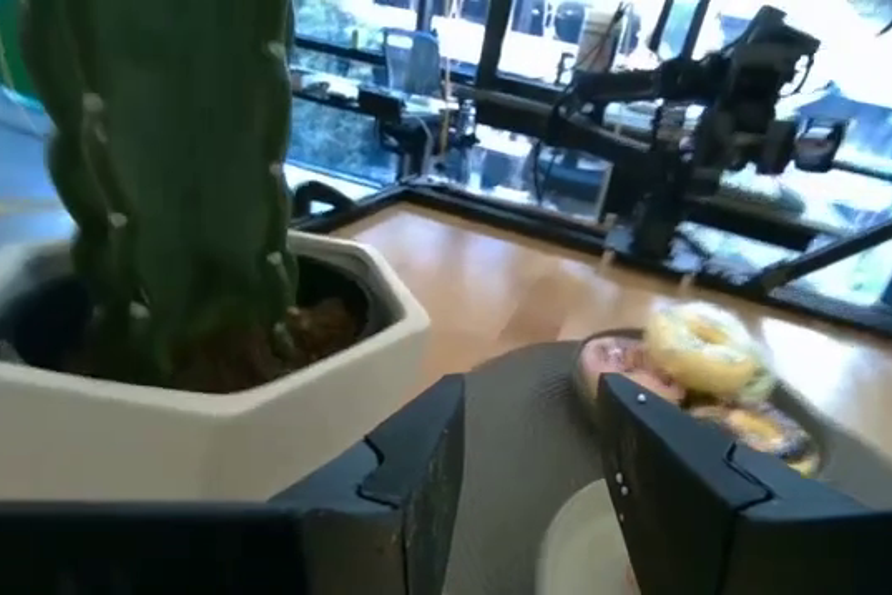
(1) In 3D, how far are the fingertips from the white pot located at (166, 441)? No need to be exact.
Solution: About 8 centimeters
